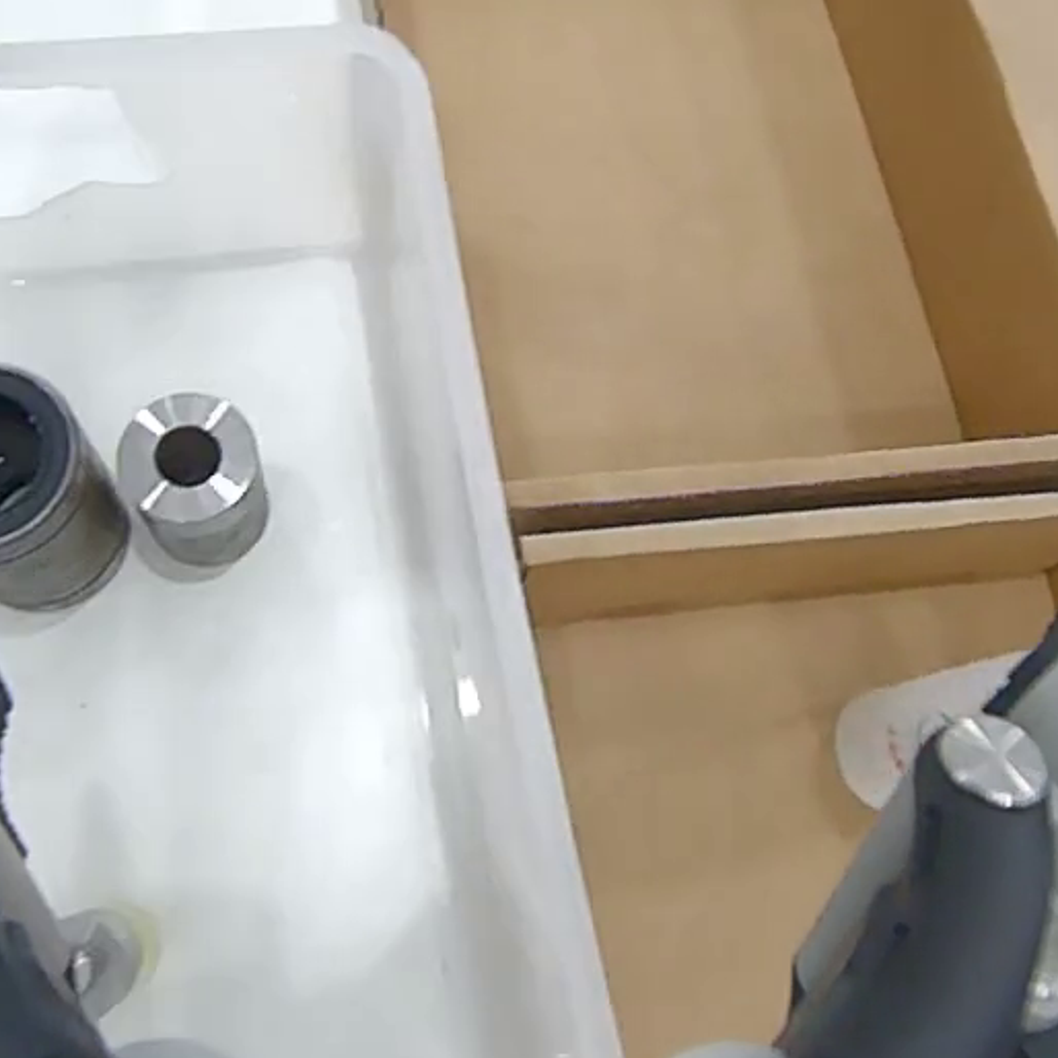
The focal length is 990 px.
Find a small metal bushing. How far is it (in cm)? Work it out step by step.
Position in the image: (184, 462)
Edges: (125, 497), (259, 464)
Span in pixels = sqrt((259 - 125)^2 + (497 - 464)^2) = 138 px
Physical span: about 3.7 cm
Depth = focal length * physical span / span in pixels = 990 * 3.7 / 138 = 26.5 cm
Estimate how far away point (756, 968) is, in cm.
29.3
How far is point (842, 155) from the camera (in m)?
0.401
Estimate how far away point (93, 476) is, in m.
0.266
